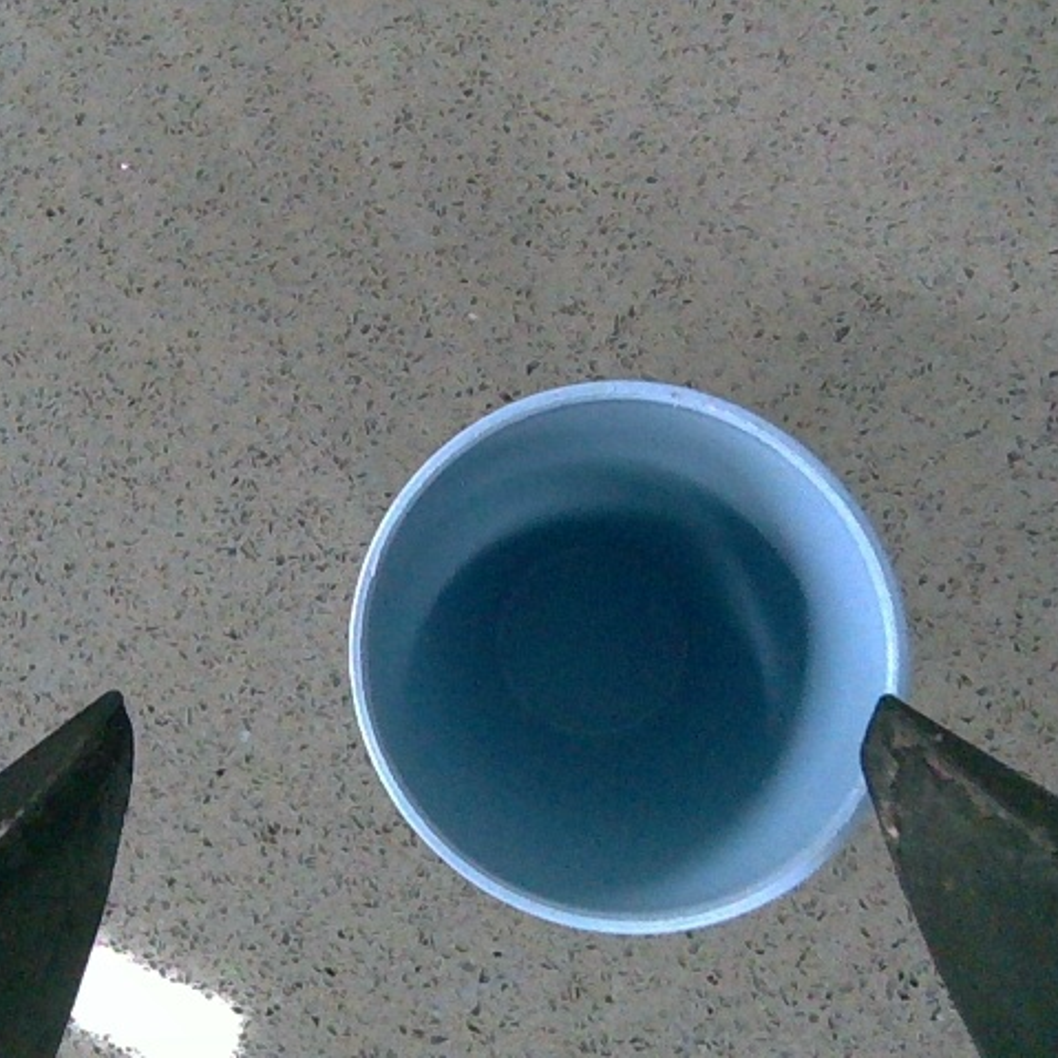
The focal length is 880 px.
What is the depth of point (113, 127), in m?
0.271
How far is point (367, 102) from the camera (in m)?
0.258
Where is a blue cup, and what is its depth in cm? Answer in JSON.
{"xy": [630, 637], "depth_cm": 22.4}
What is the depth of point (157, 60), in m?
0.272
